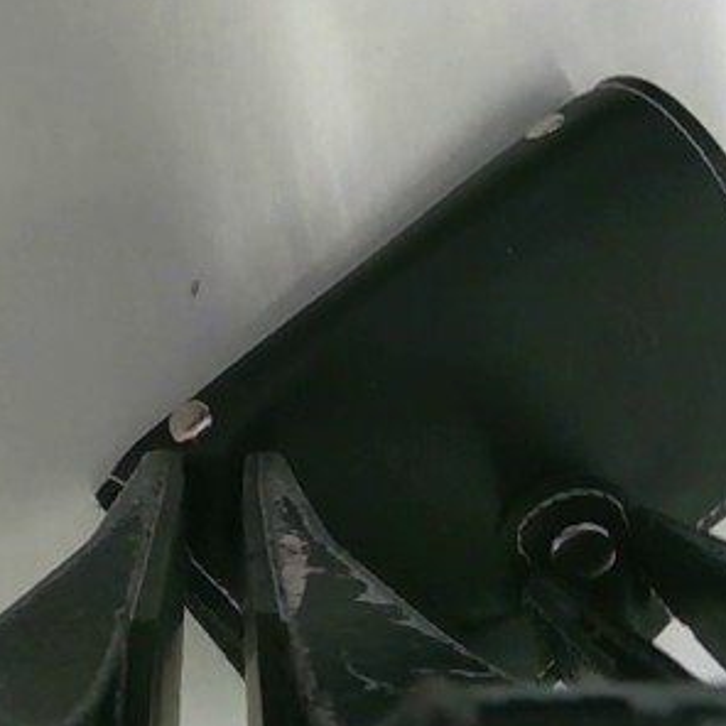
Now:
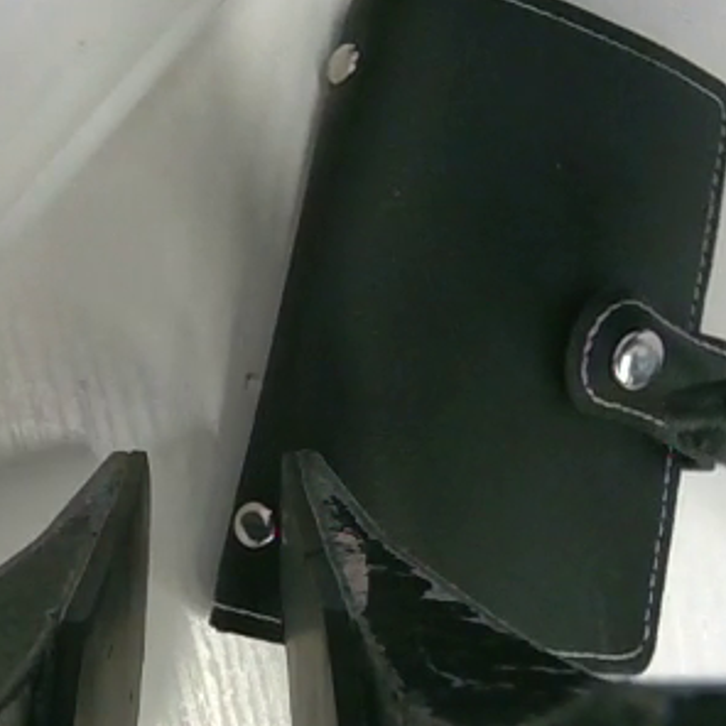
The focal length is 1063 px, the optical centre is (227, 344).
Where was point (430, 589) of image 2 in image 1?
on the gripper
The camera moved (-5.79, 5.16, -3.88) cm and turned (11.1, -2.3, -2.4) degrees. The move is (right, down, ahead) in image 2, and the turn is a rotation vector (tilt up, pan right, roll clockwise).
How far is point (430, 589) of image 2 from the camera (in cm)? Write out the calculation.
In image 1: it moves with the camera, so can't triangulate
Depth by eye ≈ 9.4 cm
